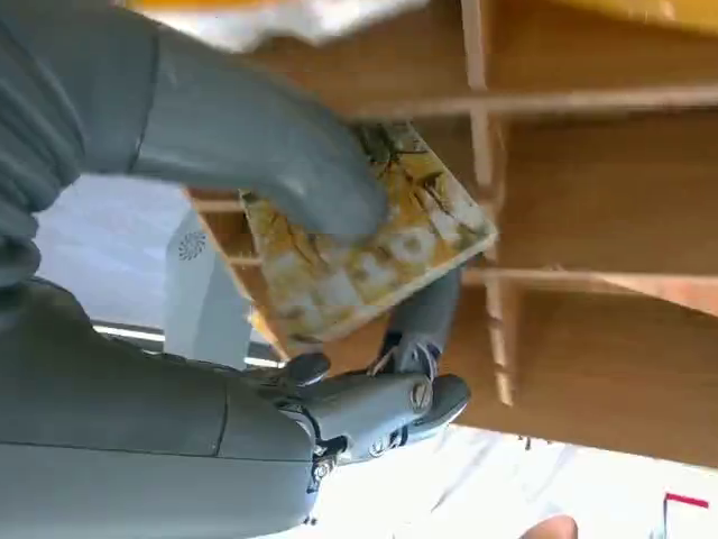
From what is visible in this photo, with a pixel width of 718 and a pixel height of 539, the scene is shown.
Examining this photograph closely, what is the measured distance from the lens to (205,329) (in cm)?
119.8

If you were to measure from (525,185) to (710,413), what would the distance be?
0.382 feet

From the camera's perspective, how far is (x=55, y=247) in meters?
3.726

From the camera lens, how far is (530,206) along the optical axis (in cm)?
15.9

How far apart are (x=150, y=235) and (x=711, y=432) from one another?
3234 millimetres

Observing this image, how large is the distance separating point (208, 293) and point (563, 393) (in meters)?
1.110

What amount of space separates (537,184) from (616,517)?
0.765 m

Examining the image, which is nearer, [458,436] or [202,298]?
[458,436]

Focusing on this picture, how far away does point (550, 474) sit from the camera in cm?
70.5

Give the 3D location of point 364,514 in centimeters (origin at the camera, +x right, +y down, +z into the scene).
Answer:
(0.7, 35.1, 69.0)

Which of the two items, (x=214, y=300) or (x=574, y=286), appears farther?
(x=214, y=300)

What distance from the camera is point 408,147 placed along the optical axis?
138 mm

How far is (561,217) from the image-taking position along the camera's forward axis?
0.154m

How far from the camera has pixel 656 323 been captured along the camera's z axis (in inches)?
7.98

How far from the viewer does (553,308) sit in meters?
0.223

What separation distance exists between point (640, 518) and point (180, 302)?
1.062 meters

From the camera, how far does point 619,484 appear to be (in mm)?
728

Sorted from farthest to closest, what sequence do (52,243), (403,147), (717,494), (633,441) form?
1. (52,243)
2. (717,494)
3. (633,441)
4. (403,147)

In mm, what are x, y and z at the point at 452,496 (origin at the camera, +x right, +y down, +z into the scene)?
(134, 324, 685)

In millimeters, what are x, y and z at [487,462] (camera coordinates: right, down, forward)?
(185, 278, 694)

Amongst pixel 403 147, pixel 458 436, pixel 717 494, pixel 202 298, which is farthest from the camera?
pixel 717 494

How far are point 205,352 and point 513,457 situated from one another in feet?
2.548

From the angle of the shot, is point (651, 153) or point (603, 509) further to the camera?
point (603, 509)
